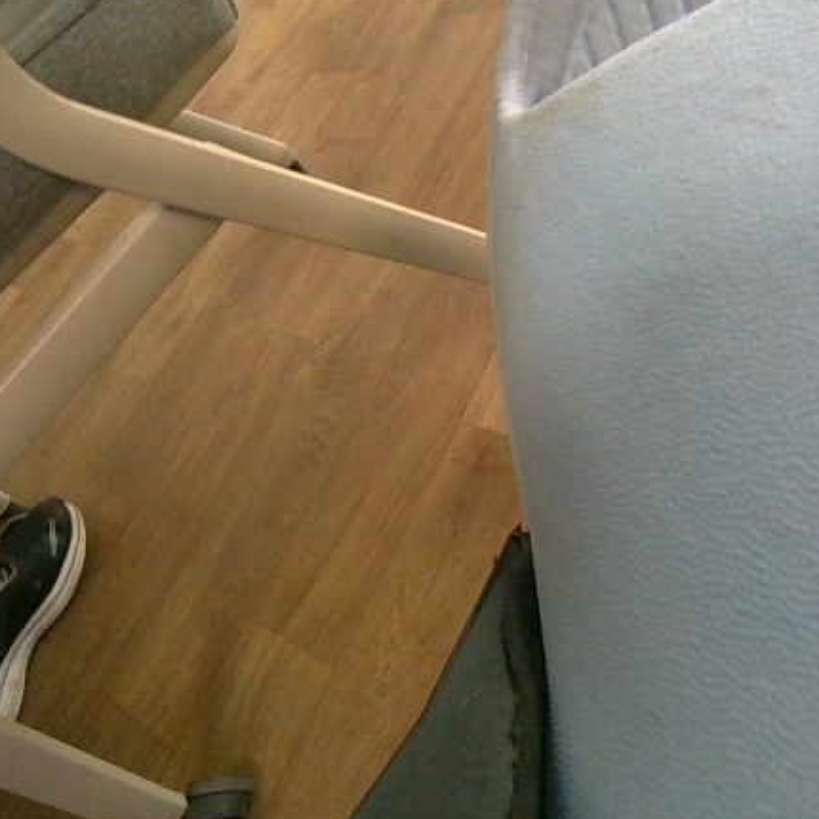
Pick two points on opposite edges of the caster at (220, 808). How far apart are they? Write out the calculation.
True size ~ 4.7 cm
Edge pixels: (187, 808), (250, 808)
Size in pixels = 250 - 187 = 63 px
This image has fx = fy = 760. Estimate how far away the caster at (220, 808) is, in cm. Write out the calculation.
Depth = focal length * true size / size in pixels = 760 * 4.7 / 63 = 56.7 cm
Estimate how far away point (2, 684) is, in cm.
74.0
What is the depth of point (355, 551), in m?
0.68
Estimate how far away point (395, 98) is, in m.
1.01
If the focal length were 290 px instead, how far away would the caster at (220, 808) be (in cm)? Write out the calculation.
Depth = focal length * true size / size in pixels = 290 * 4.7 / 63 = 21.6 cm
